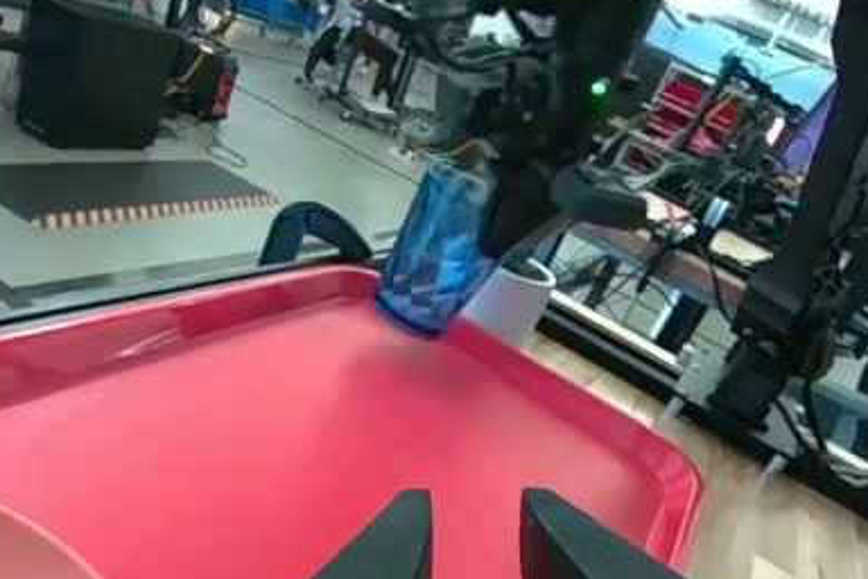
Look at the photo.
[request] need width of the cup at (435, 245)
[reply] 7.3 cm
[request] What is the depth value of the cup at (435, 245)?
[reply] 54.1 cm
